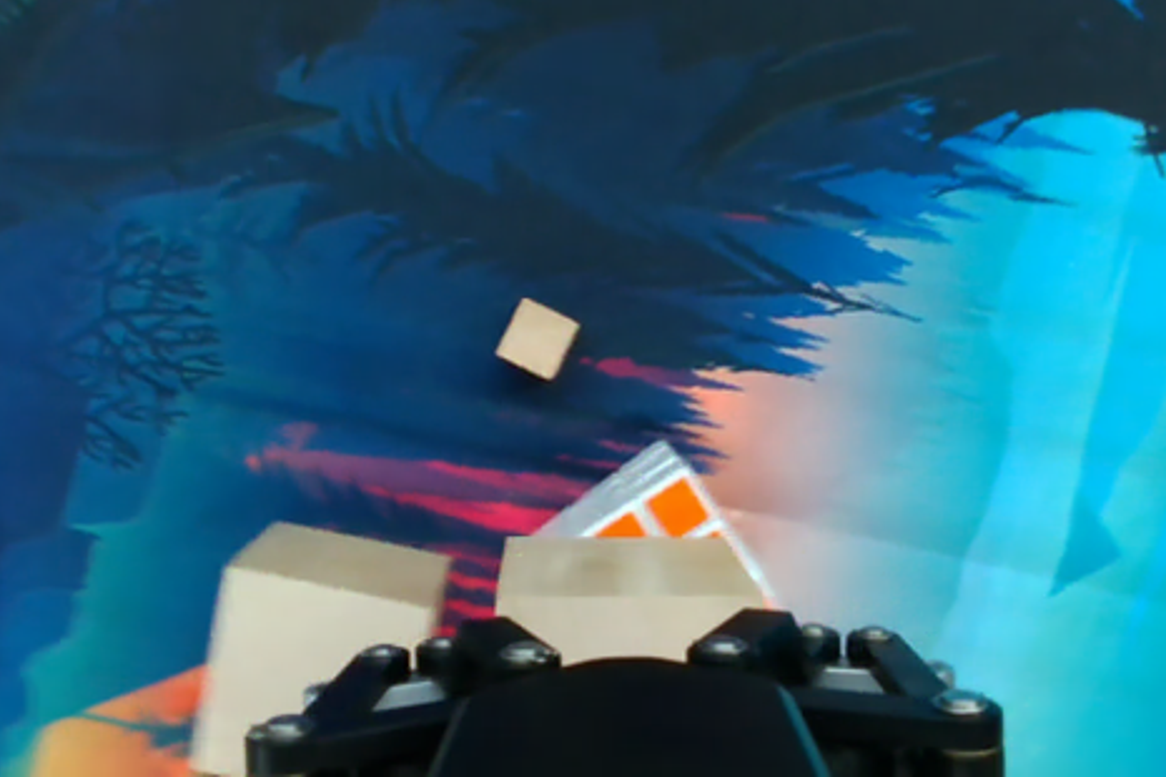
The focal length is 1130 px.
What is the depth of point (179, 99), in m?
0.369
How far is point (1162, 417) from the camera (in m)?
0.399
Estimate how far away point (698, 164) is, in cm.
38.2
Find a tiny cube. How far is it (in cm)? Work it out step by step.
Position in the image: (540, 334)
Edge pixels: (522, 369), (551, 311)
Span in pixels = √((551 − 522)² + (369 − 311)²) = 65 px
True span ≈ 2.1 cm
Depth = focal length × true span / span in pixels = 1130 × 2.1 / 65 = 36.5 cm
